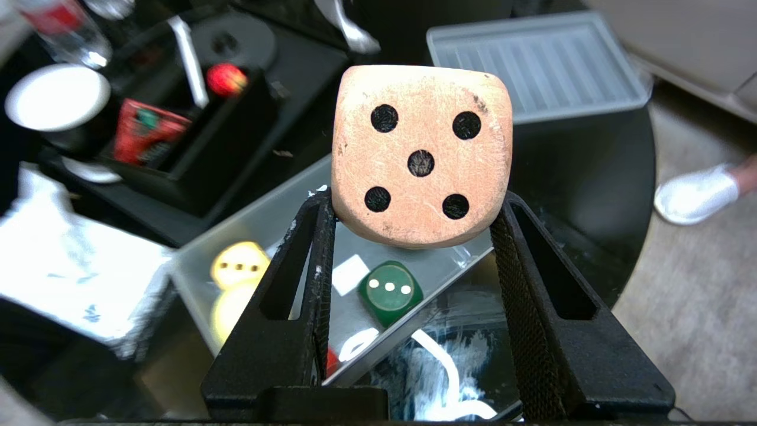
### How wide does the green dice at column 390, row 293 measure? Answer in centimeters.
5.0

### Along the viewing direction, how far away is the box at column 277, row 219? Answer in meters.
0.396

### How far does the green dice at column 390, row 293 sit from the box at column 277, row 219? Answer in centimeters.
14.0

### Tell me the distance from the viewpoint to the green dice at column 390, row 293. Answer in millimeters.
347

